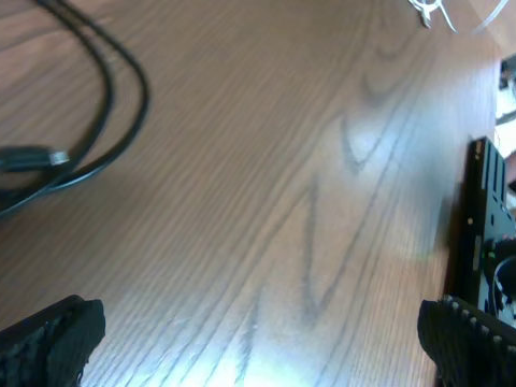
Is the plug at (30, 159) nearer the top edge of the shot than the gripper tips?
Yes.
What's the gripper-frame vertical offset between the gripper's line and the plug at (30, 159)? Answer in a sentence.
For the arm to point straight at the plug at (30, 159), its up/down shift in the gripper's own frame is 14mm up.
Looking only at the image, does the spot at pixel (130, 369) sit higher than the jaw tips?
No.
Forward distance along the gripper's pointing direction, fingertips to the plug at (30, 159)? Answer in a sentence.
Along where the gripper points, the separation between its tips and the plug at (30, 159) is 85mm.
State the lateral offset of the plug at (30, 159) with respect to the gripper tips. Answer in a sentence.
The lateral offset of the plug at (30, 159) from the gripper fingertips is 110mm left.
